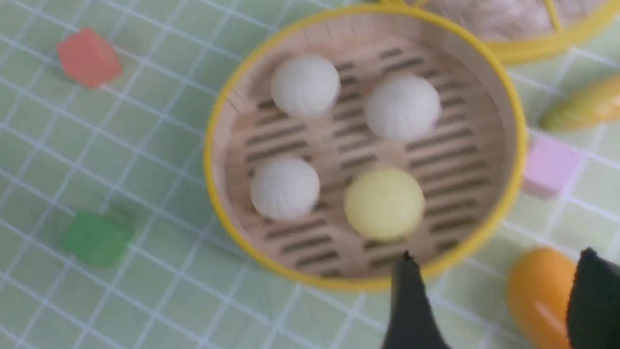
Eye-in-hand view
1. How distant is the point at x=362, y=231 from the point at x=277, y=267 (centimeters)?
6.4
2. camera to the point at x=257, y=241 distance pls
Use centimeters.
33.8
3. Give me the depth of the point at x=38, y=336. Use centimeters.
41.0
